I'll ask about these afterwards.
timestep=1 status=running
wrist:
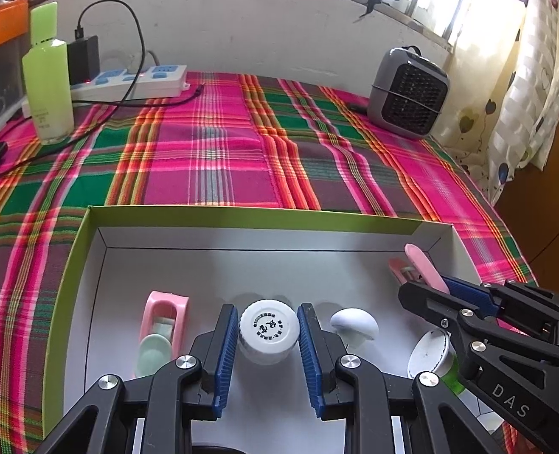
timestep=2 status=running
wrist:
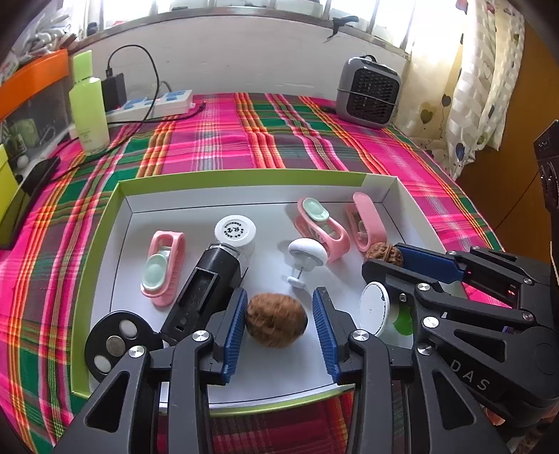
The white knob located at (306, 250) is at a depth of 13.2 cm.
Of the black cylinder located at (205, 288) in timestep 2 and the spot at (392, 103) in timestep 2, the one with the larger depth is the spot at (392, 103) in timestep 2.
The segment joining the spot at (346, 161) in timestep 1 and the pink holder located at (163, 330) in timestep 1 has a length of 22.1 cm.
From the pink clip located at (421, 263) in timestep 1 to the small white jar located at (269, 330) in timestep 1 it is 10.1 cm.
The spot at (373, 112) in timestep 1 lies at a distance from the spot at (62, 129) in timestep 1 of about 39.7 cm.
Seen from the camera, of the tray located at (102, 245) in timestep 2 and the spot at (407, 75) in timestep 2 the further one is the spot at (407, 75) in timestep 2.
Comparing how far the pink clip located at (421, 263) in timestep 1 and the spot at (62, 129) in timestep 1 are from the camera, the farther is the spot at (62, 129) in timestep 1.
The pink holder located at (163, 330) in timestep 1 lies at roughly 9.4 cm from the camera.
